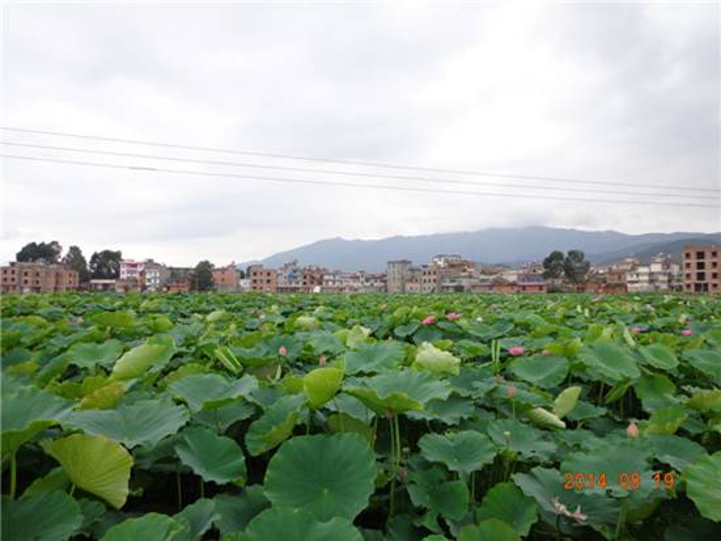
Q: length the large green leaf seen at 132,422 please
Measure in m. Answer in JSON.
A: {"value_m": 0.50}
